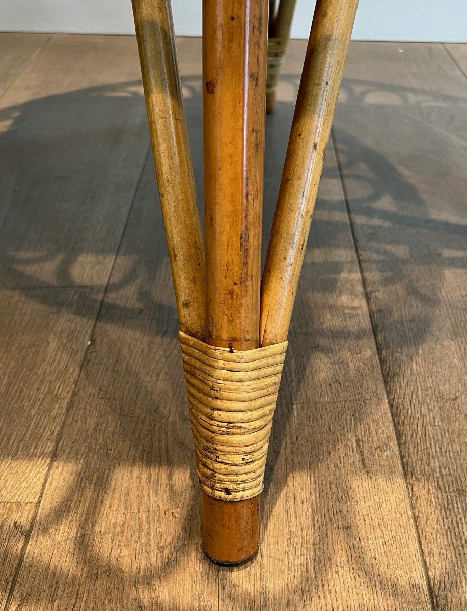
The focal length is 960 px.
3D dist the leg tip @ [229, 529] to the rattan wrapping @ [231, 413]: 2.7 inches
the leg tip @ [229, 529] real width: 1.2 inches
